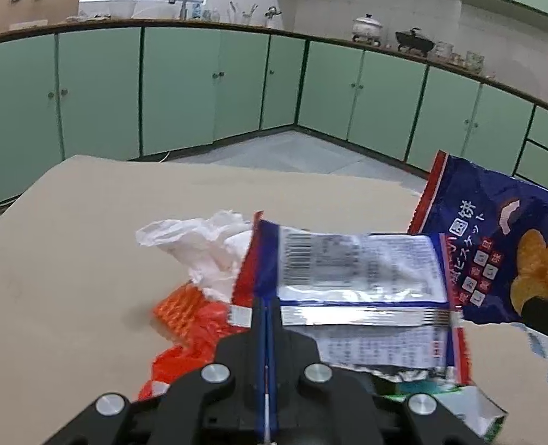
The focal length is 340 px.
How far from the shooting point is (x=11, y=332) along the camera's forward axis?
184mm

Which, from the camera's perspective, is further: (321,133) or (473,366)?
(321,133)

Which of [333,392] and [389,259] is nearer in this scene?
[333,392]

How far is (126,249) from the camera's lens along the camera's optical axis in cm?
29.2

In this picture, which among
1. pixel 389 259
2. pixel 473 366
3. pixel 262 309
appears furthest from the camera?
pixel 473 366

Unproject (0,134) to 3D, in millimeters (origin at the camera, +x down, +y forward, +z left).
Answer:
(-373, 1002, 1124)

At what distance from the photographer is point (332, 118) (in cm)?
238.8

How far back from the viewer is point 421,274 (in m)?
0.161

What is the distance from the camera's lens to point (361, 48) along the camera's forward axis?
2.036 meters

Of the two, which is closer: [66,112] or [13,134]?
[13,134]

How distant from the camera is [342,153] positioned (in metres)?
2.270

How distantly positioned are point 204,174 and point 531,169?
6.585 feet

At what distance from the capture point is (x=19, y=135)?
1079 millimetres

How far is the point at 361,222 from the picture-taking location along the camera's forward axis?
1.271ft

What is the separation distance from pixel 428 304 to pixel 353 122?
2.319 meters

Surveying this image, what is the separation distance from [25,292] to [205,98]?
1763mm

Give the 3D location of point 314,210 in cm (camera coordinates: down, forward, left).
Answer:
(-1.5, 39.9, -4.9)

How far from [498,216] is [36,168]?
5.250ft

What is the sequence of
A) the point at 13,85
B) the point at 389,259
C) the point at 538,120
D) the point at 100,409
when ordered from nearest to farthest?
the point at 100,409, the point at 389,259, the point at 13,85, the point at 538,120

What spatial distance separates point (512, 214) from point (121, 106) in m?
1.638

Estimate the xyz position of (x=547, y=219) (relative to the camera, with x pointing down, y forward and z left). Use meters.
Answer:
(-0.003, 0.144, -0.157)

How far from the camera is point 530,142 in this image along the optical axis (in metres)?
1.513

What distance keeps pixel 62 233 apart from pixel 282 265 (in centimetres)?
26.2
